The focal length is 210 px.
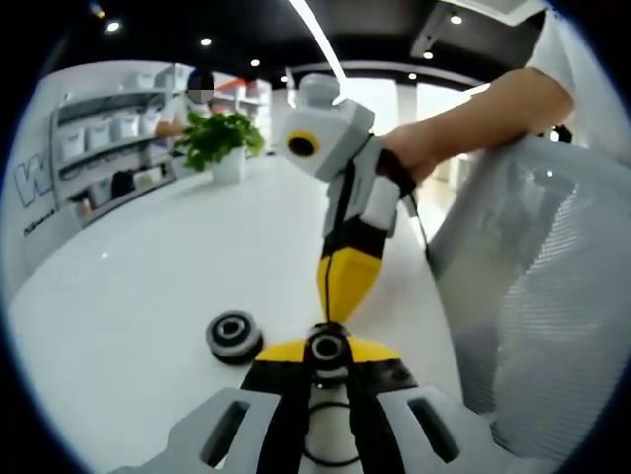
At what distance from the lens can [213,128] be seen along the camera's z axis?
23.00 inches

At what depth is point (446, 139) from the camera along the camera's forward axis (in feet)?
0.564

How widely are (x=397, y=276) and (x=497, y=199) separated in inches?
5.67

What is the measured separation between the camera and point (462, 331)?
14.8 centimetres

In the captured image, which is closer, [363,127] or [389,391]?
[389,391]

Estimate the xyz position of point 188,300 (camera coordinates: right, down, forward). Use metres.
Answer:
(-0.137, 0.059, 0.179)

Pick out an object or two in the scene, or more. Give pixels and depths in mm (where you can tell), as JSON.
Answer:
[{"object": "small metal wheel", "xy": [328, 347], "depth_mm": 114}, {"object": "dark rubber ring", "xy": [234, 337]}, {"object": "mesh chair", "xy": [552, 296]}, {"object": "potted plant", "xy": [222, 138], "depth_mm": 607}]

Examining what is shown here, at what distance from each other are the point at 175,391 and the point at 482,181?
1.162 feet

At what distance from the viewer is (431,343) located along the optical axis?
13.3 centimetres

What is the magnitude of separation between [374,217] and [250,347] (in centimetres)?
11.6

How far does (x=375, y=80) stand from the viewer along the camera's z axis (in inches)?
147.51

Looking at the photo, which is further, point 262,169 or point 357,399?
point 262,169

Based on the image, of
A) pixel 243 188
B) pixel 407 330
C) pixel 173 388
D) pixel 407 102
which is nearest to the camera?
pixel 173 388

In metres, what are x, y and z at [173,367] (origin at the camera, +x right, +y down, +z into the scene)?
(-0.115, 0.096, 0.110)

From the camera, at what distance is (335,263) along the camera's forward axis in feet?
0.441

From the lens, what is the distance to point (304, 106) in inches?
5.67

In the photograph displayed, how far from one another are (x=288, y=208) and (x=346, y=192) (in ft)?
0.819

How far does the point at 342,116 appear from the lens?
0.449 feet
